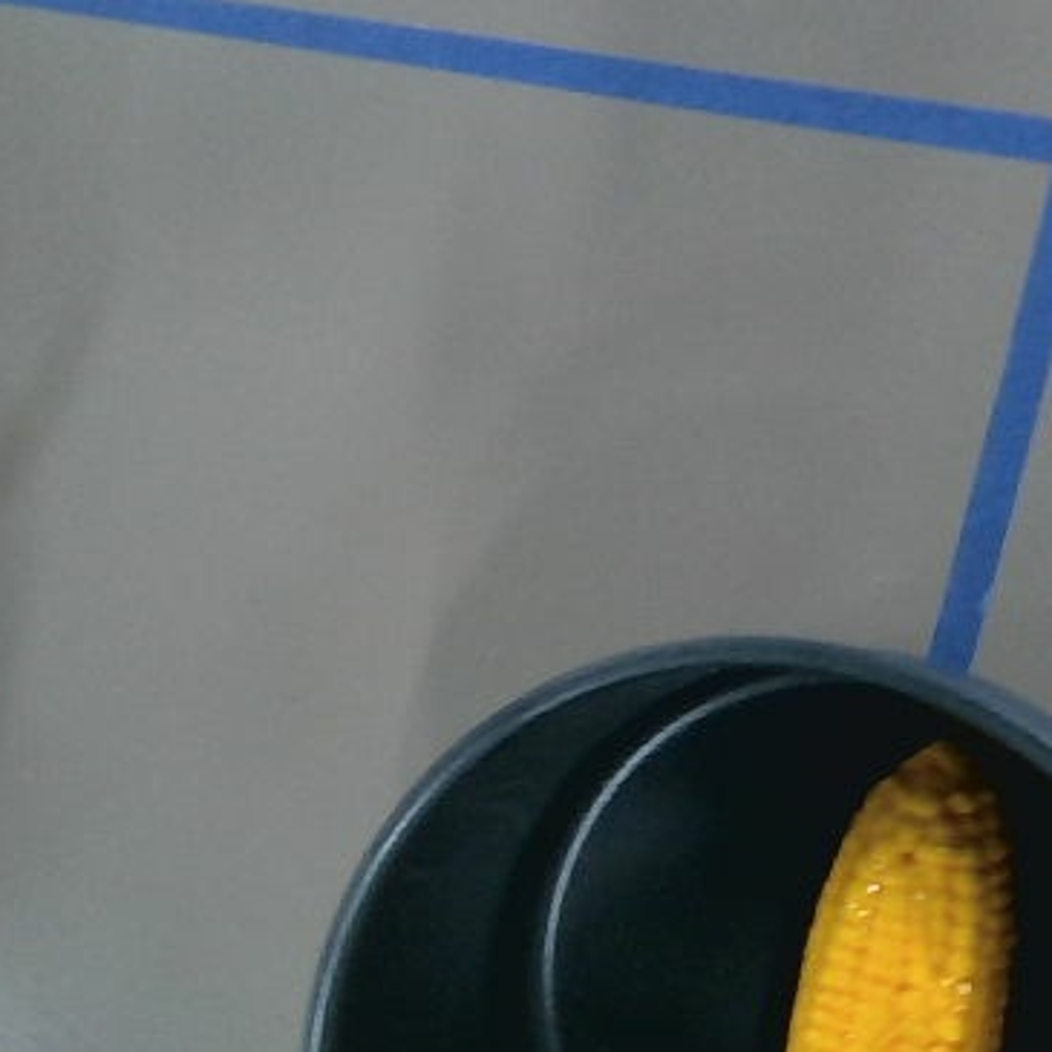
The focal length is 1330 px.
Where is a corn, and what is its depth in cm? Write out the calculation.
Position in the image: (900, 992)
Edge pixels: (802, 976), (1005, 1002)
Apparent size = √((1005 − 802)² + (1002 − 976)²) = 205 px
Real size ≈ 4.2 cm
Depth = focal length × real size / apparent size = 1330 × 4.2 / 205 = 27.2 cm
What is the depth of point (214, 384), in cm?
36.1
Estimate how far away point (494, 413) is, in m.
0.336
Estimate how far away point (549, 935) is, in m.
0.323
